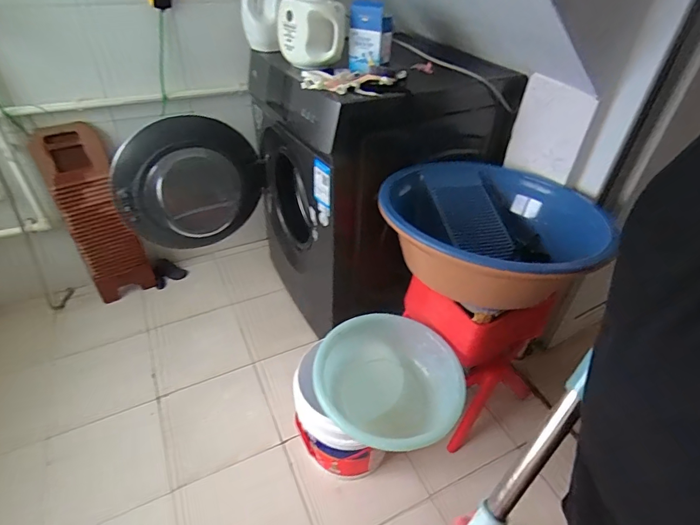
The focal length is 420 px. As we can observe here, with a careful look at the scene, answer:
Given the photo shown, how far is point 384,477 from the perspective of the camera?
1138 mm

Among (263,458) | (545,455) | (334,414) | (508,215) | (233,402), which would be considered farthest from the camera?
(233,402)

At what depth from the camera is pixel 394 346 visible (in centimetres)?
98.4

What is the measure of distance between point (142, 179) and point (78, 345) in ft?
2.20

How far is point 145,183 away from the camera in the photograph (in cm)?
131.9

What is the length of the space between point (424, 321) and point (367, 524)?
0.54 meters

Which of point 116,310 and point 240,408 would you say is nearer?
point 240,408

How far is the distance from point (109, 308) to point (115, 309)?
25 millimetres

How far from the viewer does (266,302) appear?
1.69 metres

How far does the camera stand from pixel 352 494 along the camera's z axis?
1108 millimetres

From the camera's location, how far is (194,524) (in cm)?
103.6

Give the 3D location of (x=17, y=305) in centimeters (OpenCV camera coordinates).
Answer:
(-127.8, 16.7, 160.4)

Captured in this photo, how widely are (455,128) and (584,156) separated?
324mm

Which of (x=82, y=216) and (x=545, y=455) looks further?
(x=82, y=216)

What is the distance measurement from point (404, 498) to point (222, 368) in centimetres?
75.2

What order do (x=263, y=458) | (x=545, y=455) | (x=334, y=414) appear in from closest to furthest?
(x=545, y=455) < (x=334, y=414) < (x=263, y=458)

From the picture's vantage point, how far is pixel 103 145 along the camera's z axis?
1461 millimetres

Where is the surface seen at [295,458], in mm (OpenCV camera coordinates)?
(-154, 551, 1176)

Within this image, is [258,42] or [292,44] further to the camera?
[258,42]

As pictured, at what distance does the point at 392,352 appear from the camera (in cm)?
98.1

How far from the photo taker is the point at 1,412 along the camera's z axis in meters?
1.34

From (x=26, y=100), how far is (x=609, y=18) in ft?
6.01

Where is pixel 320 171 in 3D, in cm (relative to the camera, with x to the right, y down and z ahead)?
(-7.4, -22.5, 103.1)
